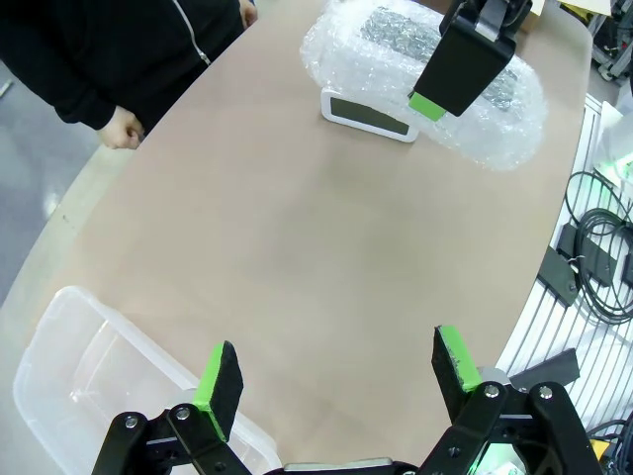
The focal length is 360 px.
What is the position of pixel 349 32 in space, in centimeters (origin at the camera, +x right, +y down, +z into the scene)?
(2.1, -13.6, 20.4)

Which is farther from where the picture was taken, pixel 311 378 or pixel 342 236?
pixel 342 236

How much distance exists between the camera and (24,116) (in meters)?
1.529

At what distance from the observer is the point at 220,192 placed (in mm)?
475

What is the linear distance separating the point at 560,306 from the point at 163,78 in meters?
0.820

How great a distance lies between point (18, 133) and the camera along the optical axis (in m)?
1.507

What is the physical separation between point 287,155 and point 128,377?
0.377m

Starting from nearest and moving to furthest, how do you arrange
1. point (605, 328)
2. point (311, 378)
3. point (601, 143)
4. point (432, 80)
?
point (432, 80), point (311, 378), point (605, 328), point (601, 143)

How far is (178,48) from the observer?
20.06 inches

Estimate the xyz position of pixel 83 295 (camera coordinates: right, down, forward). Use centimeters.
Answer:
(-26.2, 6.0, 34.2)

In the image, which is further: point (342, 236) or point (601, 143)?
point (601, 143)

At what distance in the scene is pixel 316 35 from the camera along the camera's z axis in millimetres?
217

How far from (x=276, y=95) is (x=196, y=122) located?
13.0cm

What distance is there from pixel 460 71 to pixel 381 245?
32.2 centimetres

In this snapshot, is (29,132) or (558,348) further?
(29,132)

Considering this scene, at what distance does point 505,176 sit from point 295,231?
0.309m

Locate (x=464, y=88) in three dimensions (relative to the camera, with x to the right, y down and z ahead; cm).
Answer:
(6.5, -6.8, 13.9)

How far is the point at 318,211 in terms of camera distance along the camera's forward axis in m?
0.460

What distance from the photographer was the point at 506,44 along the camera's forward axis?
11.2 centimetres

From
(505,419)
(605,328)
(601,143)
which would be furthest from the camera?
(601,143)

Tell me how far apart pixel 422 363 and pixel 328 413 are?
0.127 m

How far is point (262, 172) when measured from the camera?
479 mm

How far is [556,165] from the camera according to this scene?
0.459 metres
